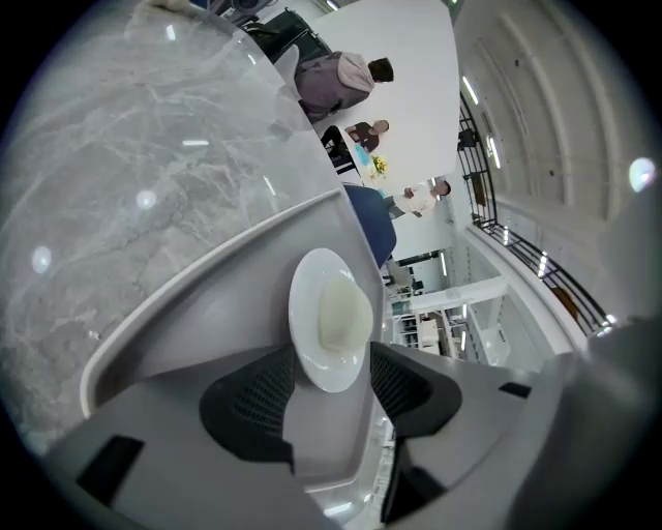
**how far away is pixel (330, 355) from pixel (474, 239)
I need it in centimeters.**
~444 cm

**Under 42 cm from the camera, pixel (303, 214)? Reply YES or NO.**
YES

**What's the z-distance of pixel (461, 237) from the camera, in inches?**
~134 in

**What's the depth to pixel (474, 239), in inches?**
~116 in

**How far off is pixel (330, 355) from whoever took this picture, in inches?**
~5 in

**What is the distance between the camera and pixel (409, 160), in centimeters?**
~207 cm

